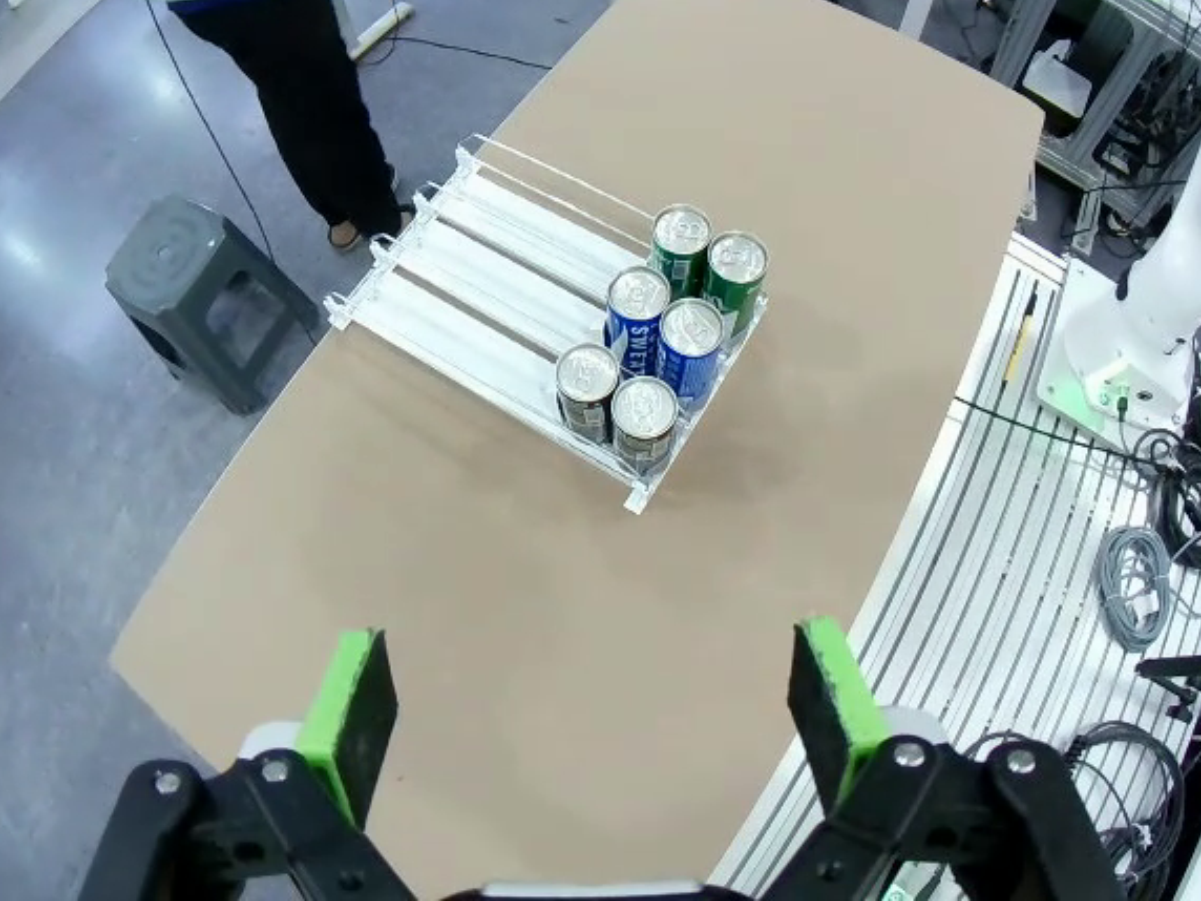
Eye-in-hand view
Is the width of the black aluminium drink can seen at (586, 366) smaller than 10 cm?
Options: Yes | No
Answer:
Yes
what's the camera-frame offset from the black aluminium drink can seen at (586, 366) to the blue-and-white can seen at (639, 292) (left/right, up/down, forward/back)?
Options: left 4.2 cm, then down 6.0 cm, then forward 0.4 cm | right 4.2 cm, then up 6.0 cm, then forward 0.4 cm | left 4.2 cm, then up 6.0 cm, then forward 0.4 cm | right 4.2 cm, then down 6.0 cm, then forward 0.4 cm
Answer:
right 4.2 cm, then up 6.0 cm, then forward 0.4 cm
